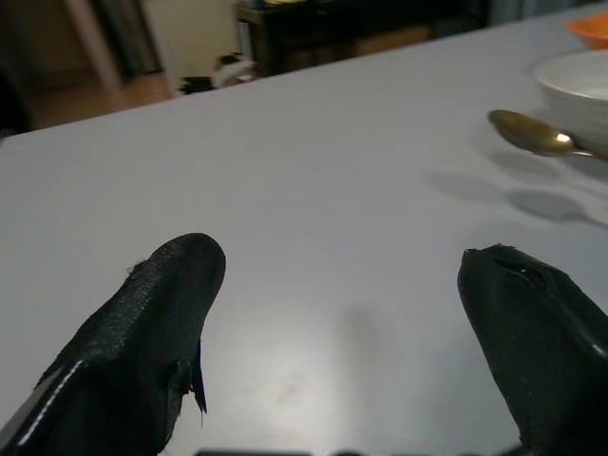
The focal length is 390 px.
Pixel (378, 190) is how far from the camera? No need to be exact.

It's 34cm away.

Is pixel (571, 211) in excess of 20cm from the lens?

Yes

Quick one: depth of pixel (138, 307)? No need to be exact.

It's roughly 7cm from the lens.

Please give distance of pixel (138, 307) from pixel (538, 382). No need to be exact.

My estimate is 7cm.

